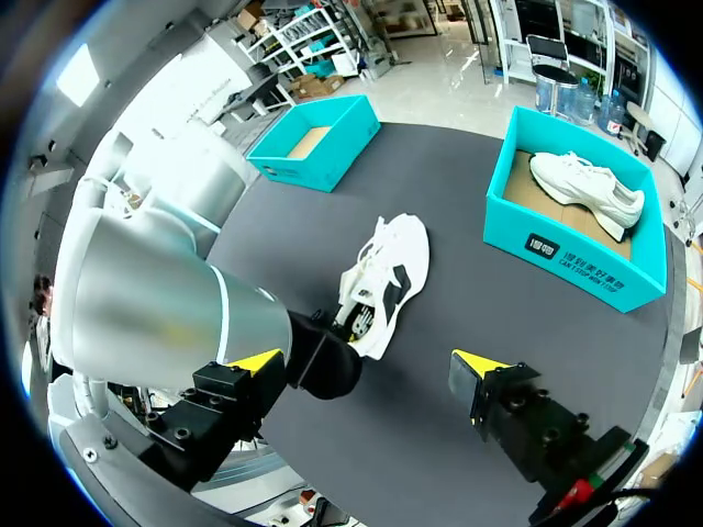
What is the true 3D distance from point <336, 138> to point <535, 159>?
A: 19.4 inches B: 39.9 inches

A

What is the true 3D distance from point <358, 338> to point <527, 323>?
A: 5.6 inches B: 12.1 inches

B

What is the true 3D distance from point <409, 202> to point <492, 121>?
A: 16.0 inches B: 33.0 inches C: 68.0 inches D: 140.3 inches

C

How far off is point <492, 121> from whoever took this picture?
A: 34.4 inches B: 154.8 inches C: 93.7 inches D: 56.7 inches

D

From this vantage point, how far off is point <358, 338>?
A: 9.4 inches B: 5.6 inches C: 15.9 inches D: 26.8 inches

C

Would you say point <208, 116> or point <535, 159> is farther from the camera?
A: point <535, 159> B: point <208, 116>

B

